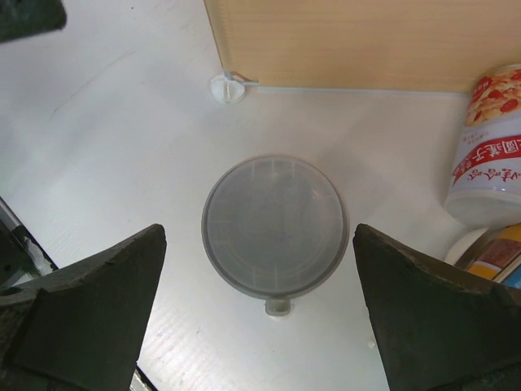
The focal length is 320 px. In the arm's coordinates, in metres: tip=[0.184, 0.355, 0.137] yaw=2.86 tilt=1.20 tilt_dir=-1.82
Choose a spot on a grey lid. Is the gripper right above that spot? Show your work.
Grey lid: pixel (275, 228)
Spot straight below the gripper: (259, 231)
Error right in the image ~ 0.008 m
Error up in the image ~ -0.001 m
Image right, in the arm's axes = (cos(yaw), sin(yaw)) = (cos(2.86), sin(2.86)) = (-0.961, 0.278)
Image up, in the arm's axes = (-sin(yaw), cos(yaw)) = (-0.278, -0.961)
Move = error right * image right + error up * image up = 0.008 * (-0.961, 0.278) + (-0.001) * (-0.278, -0.961) = (-0.007, 0.003) m
New position = tip + move = (0.184, 0.355) + (-0.007, 0.003) = (0.177, 0.358) m
Length of the move = sqrt((-0.007)**2 + 0.003**2) = 0.008 m
Lined up (within 0.02 m)? 0.008 < 0.02, so yes
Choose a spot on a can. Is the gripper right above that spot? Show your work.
Can: pixel (483, 199)
Spot straight below the gripper: (259, 231)
Error right in the image ~ 0.157 m
Error up in the image ~ 0.036 m
Image right, in the arm's axes = (cos(yaw), sin(yaw)) = (cos(2.86), sin(2.86)) = (-0.961, 0.278)
Image up, in the arm's axes = (-sin(yaw), cos(yaw)) = (-0.278, -0.961)
Move = error right * image right + error up * image up = 0.157 * (-0.961, 0.278) + 0.036 * (-0.278, -0.961) = (-0.161, 0.009) m
New position = tip + move = (0.184, 0.355) + (-0.161, 0.009) = (0.023, 0.364) m
Length of the move = sqrt((-0.161)**2 + 0.009**2) = 0.161 m
Lined up (within 0.02 m)? 0.161 >= 0.02, so no
